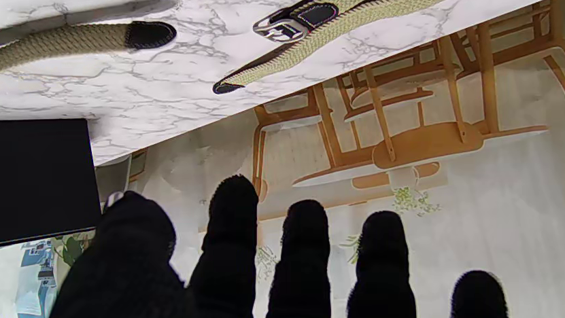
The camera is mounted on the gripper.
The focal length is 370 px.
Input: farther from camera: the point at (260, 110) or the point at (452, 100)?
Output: The point at (260, 110).
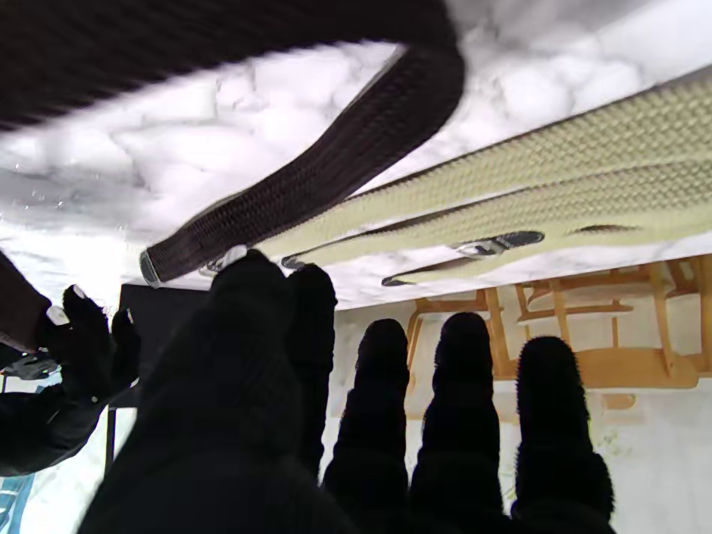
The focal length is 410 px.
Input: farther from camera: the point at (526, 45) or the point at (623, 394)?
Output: The point at (623, 394).
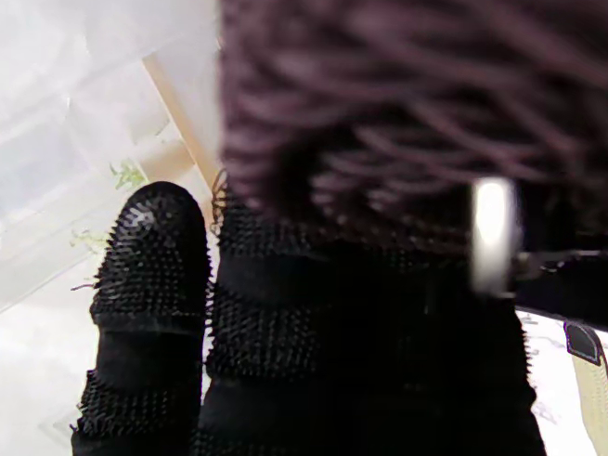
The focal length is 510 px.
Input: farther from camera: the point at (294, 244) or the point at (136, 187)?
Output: The point at (136, 187).
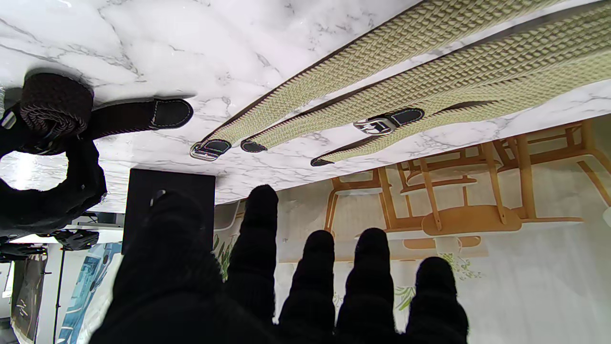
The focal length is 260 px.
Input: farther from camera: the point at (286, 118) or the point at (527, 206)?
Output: The point at (527, 206).
